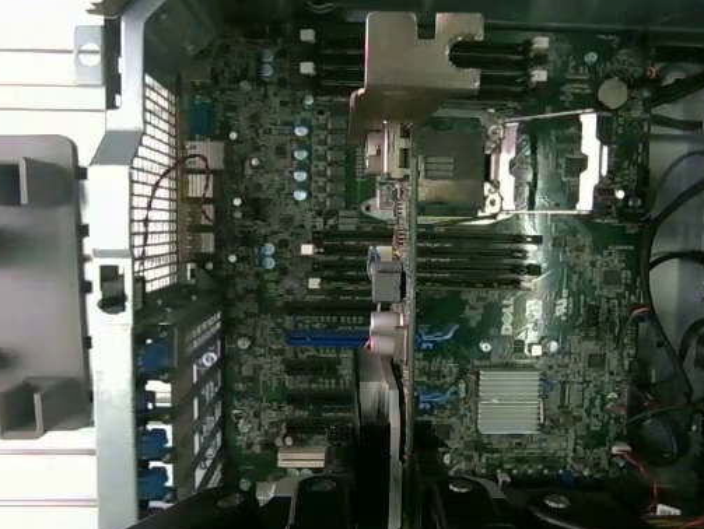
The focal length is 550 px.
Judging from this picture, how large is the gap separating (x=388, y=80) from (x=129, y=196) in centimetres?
14.2

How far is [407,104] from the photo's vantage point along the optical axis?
126 mm

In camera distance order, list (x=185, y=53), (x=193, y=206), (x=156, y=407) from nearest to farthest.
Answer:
(x=156, y=407)
(x=185, y=53)
(x=193, y=206)

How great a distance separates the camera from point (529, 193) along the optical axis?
366mm

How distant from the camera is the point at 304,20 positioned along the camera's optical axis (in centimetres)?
35.3

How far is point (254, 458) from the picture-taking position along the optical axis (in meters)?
0.380

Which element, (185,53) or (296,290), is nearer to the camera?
(185,53)

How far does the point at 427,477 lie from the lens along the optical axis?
11.4 cm

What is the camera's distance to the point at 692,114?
384mm

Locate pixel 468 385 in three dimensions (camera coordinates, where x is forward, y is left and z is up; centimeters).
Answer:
(37.7, -8.0, -8.3)

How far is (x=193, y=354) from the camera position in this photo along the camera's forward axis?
29.6 cm

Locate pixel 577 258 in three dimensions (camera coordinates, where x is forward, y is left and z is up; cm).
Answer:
(37.2, -15.3, 0.4)

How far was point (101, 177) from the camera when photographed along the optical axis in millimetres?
217

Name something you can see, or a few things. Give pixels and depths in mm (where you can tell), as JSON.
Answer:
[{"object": "silver metal bracket", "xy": [412, 66], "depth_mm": 114}, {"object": "gpu", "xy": [388, 354]}]

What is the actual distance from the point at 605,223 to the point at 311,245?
19.9 cm

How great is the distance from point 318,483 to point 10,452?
386mm

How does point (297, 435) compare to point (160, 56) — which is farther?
point (297, 435)

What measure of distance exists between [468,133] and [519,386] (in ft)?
0.572
